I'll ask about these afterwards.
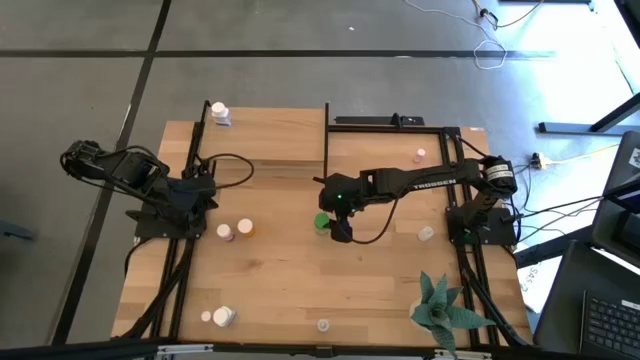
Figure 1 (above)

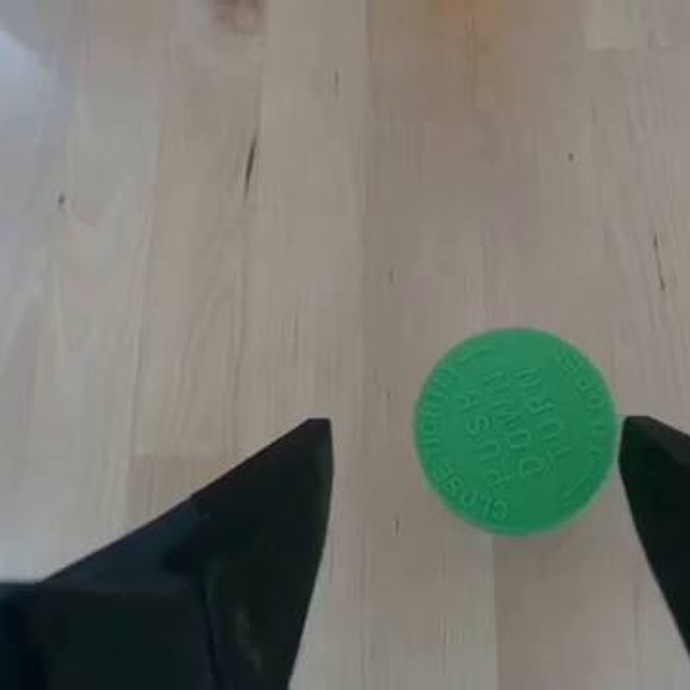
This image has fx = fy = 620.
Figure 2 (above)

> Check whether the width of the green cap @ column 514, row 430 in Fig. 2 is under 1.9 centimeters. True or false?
False.
